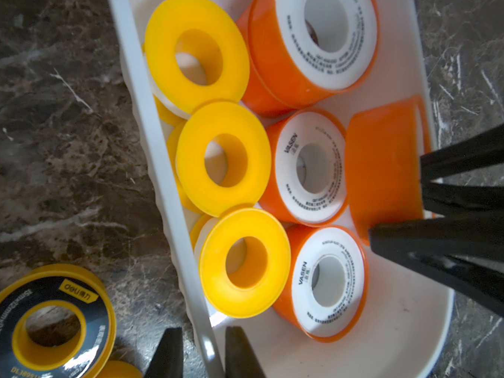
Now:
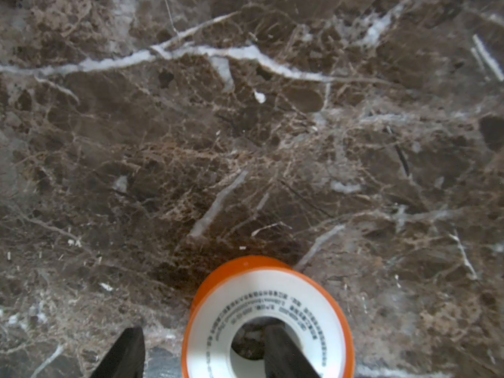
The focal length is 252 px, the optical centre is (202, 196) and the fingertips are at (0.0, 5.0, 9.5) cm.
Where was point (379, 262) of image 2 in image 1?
out of view
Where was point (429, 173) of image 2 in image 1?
[3, 11]
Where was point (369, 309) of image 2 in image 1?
out of view
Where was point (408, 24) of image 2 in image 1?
out of view
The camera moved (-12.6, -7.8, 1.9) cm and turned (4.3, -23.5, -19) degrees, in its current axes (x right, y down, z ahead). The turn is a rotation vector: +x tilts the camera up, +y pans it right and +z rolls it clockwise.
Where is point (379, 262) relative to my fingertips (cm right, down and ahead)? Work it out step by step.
Same point in image 1: out of view, so can't triangulate
Depth ~ 12.9 cm
Right of the camera ~ 9.1 cm
Down from the camera ~ 3.2 cm
Offset = (right, down, depth) - fingertips = (9.1, 3.2, 12.9) - (0.0, 5.0, 9.5) = (9.1, -1.8, 3.4) cm
Would closing now pinch that exact spot? no
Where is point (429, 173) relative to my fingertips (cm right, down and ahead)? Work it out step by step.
Same point in image 1: (3, 11)
Lens distortion: small
Corrected for the turn = (3, 11) rotated by (-4.3, 23.5, 19) degrees = (190, 35)
Disparity in x = 190 - 429 = -239 px
Pixels from centre = 190 - 202 = -12 px
Depth = (focal length * move right - pixels from centre * move ahead) / disparity = (252 * (-12.6) - (-12) * 1.9) / (-239) = (-3175.2 - (-22.8)) / (-239) = -3152.4 / (-239) = 13.2 cm
Right of the camera = (x - centre x) * depth / focal length = (429 - 202) * 13.2 / 252 = 11.9 cm
Down from the camera = (y - centre y) * depth / focal length = (173 - 196) * 13.2 / 252 = -1.2 cm
Offset = (right, down, depth) - fingertips = (11.9, -1.2, 13.2) - (0.0, 5.0, 9.5) = (11.9, -6.2, 3.7) cm
Would closing now pinch that exact spot? no
